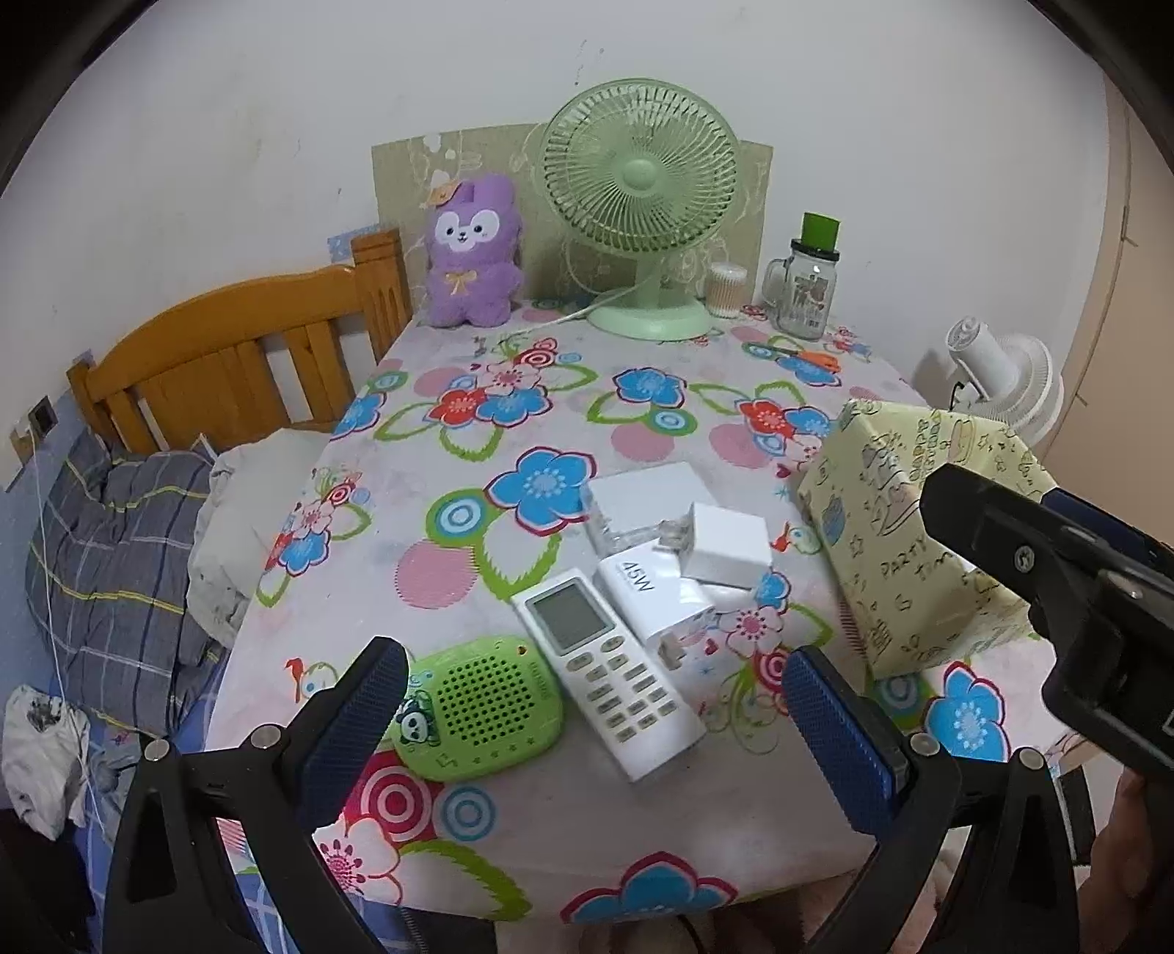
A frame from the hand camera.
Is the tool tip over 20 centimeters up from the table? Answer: No
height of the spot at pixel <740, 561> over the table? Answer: 4.5 centimeters
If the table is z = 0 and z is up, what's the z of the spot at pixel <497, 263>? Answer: 8.5 centimeters
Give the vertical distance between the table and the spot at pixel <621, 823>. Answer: 0.0 centimeters
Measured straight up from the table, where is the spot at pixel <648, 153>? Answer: 23.7 centimeters
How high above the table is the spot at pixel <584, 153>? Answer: 23.4 centimeters
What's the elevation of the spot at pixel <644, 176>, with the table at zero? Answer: 21.0 centimeters
